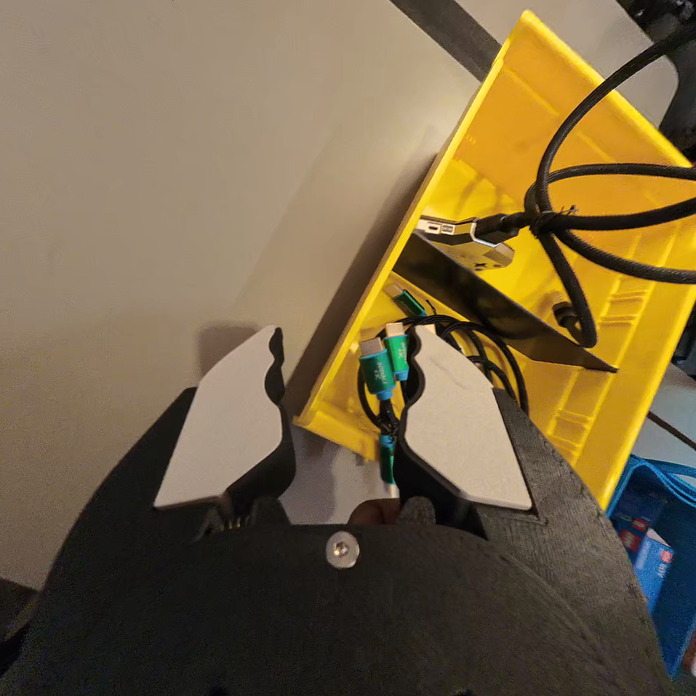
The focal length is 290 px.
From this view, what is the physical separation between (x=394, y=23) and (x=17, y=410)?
1.470ft

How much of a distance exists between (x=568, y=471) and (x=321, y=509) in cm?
23.9

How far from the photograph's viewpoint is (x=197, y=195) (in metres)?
0.235

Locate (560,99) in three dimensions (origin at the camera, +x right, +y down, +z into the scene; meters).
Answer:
(0.149, -0.174, 0.204)

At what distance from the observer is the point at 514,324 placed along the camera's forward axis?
0.237 meters

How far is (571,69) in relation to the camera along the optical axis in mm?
188

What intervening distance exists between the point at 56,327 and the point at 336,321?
21.1 centimetres

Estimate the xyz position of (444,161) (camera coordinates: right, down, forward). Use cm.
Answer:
(5.6, -10.8, 17.0)

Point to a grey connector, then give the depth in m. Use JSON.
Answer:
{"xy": [485, 244], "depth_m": 0.222}

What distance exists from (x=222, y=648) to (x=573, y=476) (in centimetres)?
7.3

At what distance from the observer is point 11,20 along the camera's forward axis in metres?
0.206

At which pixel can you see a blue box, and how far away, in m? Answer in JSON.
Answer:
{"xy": [654, 564], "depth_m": 0.545}

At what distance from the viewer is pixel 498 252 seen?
9.51 inches

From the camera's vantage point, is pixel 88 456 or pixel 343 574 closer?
pixel 343 574

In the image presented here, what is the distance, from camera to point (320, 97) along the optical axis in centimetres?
25.5

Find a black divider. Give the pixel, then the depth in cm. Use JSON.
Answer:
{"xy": [489, 297], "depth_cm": 21.6}

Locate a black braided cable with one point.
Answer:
[542,220]

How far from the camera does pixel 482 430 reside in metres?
0.077

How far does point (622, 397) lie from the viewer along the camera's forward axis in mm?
217

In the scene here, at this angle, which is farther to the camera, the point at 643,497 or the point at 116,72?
the point at 643,497

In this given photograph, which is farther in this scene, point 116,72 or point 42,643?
point 116,72
